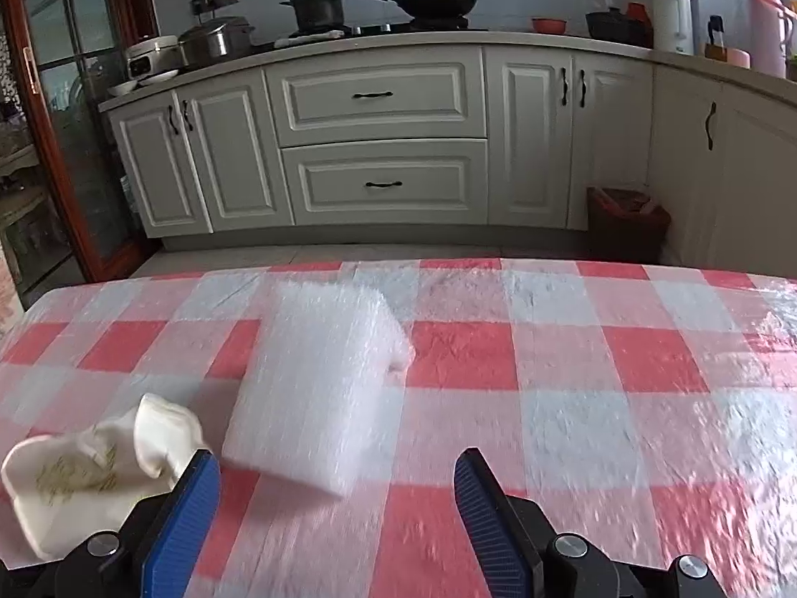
1. How long is the white foam block (meters)?
About 0.082 m.
2. Grasp planning: width of the white foam block (meters)?
About 0.056 m.
3. How far is the white foam block from me, looking through this camera (meters)?
About 0.174 m.
